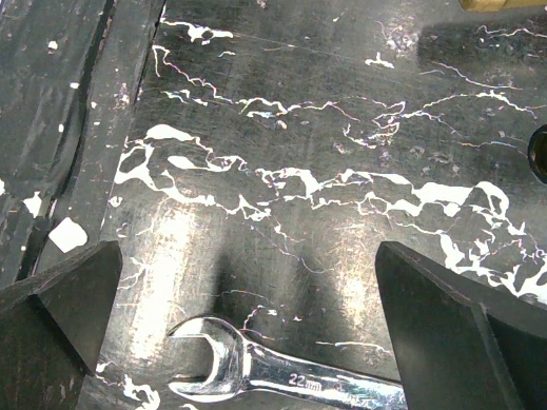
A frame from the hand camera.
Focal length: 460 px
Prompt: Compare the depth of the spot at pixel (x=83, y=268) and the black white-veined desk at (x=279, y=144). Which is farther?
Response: That's the black white-veined desk at (x=279, y=144).

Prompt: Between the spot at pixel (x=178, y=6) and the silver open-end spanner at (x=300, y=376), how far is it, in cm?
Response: Estimated: 22.1 cm.

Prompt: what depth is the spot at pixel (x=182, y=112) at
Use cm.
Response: It's about 26.0 cm away.

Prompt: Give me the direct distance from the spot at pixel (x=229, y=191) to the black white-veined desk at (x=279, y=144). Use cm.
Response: It's about 3.9 cm.

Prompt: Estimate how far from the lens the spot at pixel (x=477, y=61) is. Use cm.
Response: I'd estimate 26.4 cm.

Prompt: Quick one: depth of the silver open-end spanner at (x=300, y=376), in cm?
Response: Approximately 23.9 cm.

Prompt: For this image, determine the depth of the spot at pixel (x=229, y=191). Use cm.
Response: Looks like 25.4 cm.

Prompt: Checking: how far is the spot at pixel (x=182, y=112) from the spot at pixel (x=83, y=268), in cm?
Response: Looks like 15.9 cm.

